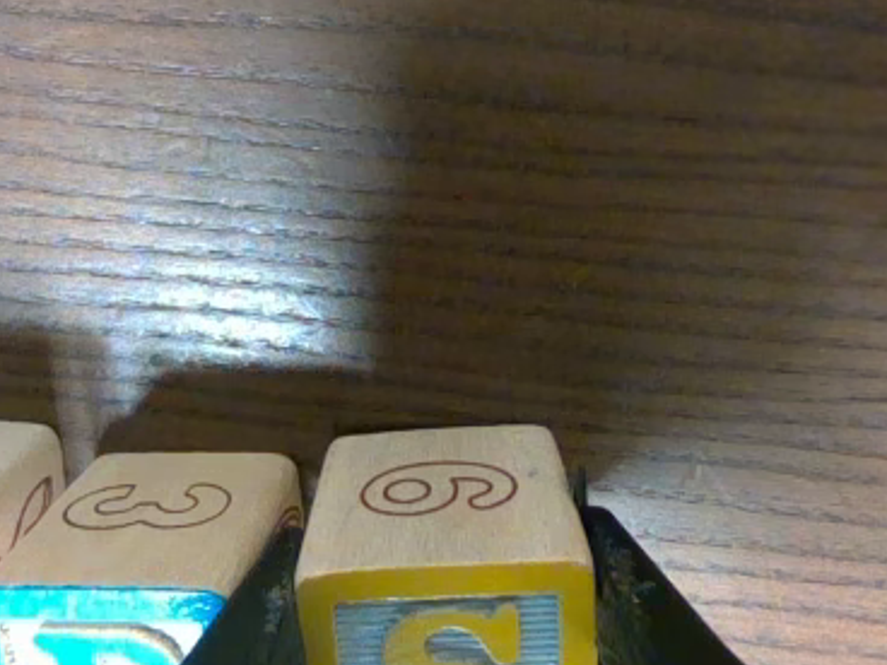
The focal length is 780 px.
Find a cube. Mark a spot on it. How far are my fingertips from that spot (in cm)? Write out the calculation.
Where the fingertips would meet: at (424, 589), depth ≈ 9.5 cm
Cube: at (447, 569), depth ≈ 7.6 cm
Forward = object depth − fingertip depth = 7.6 − 9.5 = -1.9 cm
Right of the fingertips ≈ 0.2 cm
Down from the fingertips ≈ -0.9 cm
Total distance = √(forward² + right² + down²) = √((-1.9)² + 0.2² + (-0.9)²) = 2.1 cm
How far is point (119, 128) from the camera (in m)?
0.10
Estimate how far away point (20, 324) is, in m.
0.10
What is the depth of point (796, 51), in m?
0.09
